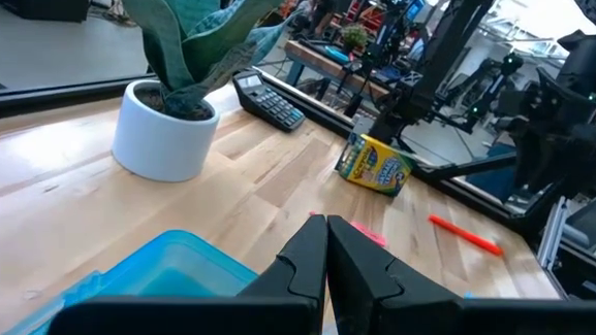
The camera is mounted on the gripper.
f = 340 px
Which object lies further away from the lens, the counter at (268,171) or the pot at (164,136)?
The counter
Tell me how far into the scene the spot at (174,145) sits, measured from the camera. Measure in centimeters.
33.9cm
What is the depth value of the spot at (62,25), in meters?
2.825m
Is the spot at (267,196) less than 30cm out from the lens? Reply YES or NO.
NO
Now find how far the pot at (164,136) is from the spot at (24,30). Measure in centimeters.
298.3cm
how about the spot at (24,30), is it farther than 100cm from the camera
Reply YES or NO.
YES
